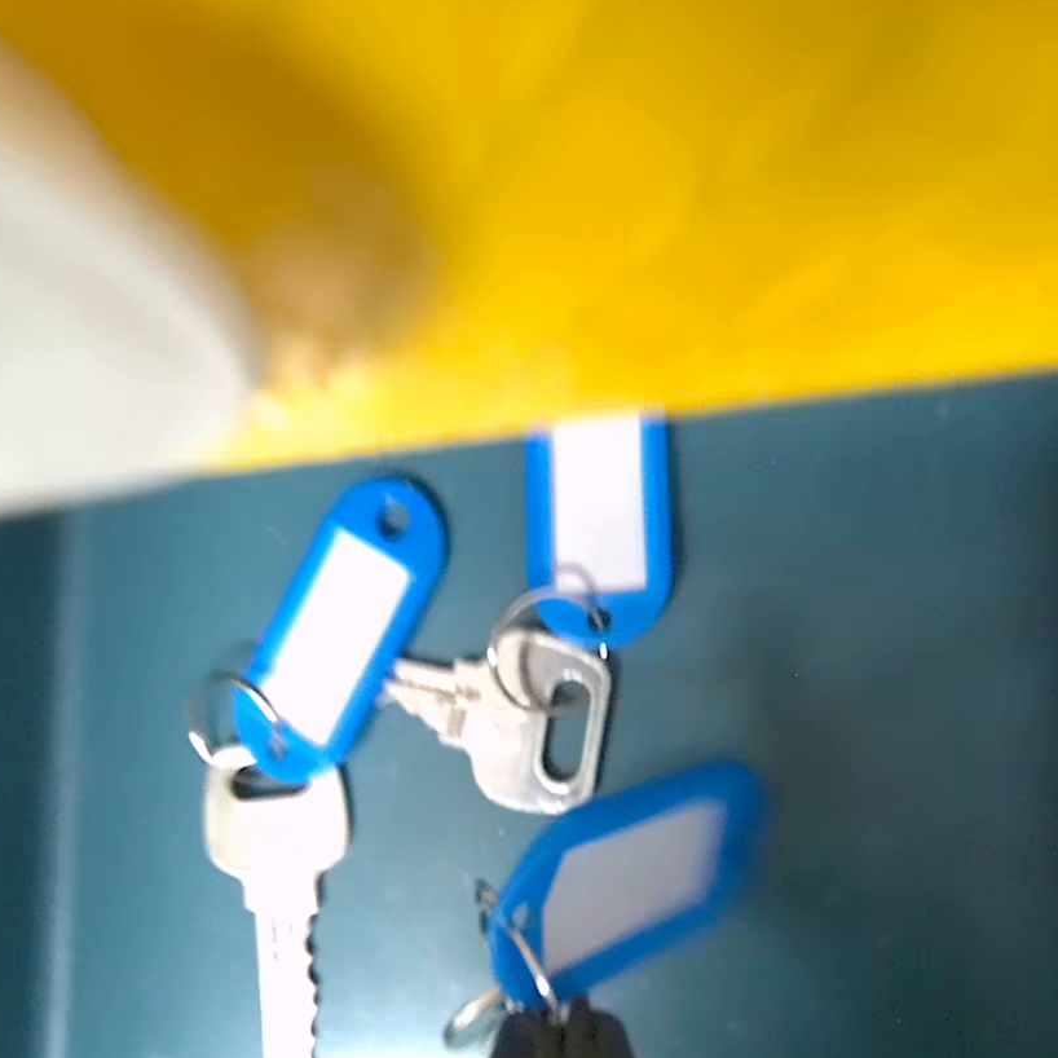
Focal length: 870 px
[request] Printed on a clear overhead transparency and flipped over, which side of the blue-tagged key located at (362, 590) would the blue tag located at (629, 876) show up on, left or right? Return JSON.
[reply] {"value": "left"}
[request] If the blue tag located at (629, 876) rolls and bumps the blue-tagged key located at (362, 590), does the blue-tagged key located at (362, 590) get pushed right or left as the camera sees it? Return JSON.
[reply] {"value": "left"}
